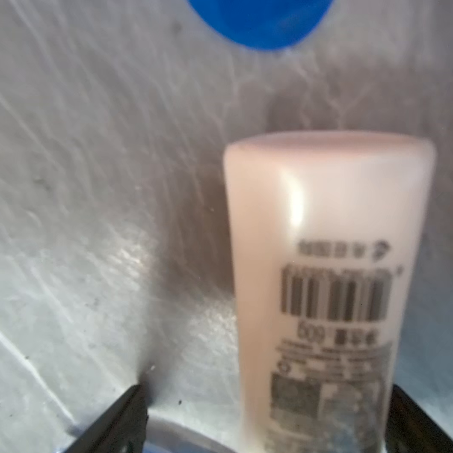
[request] Say the move that gets the fingers lined up with the white bottle. Use inches. Return JSON. Use signs: + is right and up.
[reply] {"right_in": 0.5, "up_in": 2.5}
[request] How far must the fingertips go to be at the blue lid at (264, 17)? Use inches. Return JSON.
[reply] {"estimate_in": 3.9}
